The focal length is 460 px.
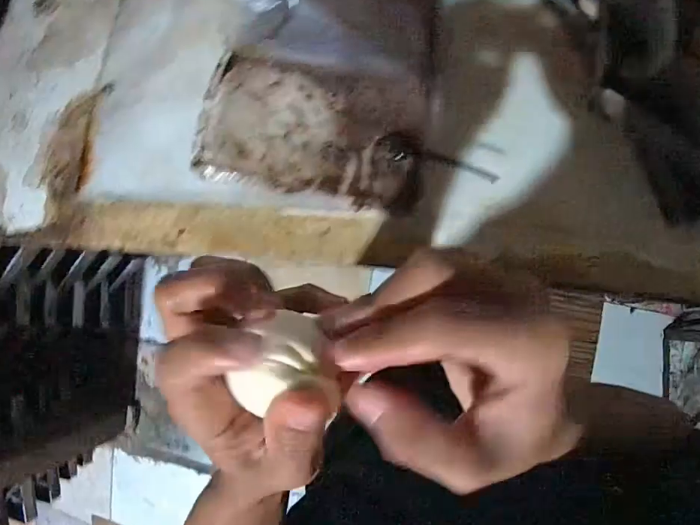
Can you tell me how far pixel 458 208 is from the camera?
21.42 inches

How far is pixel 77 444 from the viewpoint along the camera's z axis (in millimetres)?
1298

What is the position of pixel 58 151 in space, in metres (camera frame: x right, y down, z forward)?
(-0.420, -0.172, 0.565)

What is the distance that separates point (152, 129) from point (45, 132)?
7.68 inches

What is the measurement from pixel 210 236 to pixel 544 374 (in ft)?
1.52

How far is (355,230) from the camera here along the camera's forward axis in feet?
1.79

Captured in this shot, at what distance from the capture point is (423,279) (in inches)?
6.71

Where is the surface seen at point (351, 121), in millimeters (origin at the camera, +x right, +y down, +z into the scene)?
(4, -173, 550)

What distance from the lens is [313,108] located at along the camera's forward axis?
554 mm

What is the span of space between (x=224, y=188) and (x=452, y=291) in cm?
43.2

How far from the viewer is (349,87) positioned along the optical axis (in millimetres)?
554

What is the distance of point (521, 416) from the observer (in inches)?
6.46

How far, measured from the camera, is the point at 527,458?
0.570 ft

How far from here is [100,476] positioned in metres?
1.42

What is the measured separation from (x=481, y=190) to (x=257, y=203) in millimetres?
272

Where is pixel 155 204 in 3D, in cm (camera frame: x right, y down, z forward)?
(-24.4, -7.6, 54.6)
